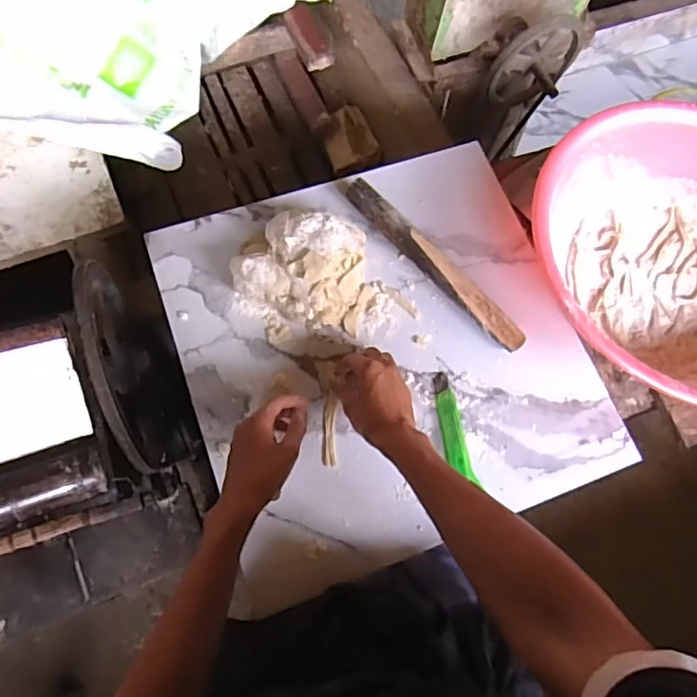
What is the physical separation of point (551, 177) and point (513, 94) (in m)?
0.542

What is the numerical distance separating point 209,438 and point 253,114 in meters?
0.885

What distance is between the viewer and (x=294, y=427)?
0.582m

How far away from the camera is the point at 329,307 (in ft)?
2.274

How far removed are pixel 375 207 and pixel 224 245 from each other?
0.683ft

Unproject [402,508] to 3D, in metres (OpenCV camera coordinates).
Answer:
(0.063, 0.186, 0.647)

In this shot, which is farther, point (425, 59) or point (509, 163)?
point (425, 59)

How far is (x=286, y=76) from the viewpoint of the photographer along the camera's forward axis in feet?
3.984

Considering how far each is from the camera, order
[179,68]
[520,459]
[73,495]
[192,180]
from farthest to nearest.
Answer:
[192,180]
[179,68]
[520,459]
[73,495]

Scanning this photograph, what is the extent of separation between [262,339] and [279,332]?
23mm

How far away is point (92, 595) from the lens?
0.789 m

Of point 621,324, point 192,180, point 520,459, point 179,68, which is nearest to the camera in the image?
point 520,459

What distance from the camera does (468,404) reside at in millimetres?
694

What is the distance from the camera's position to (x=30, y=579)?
30.83 inches

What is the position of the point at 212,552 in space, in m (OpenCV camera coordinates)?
(-0.114, 0.171, 0.470)

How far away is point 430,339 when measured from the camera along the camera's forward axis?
71.5 centimetres

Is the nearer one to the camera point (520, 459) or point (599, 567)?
point (520, 459)

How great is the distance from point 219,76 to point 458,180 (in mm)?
776

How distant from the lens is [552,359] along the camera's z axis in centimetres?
72.8

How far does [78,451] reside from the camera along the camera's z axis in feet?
2.065

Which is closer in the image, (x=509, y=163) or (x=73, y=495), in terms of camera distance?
(x=73, y=495)

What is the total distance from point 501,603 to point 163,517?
0.573 metres

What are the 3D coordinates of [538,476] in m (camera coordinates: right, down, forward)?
(0.232, 0.156, 0.678)
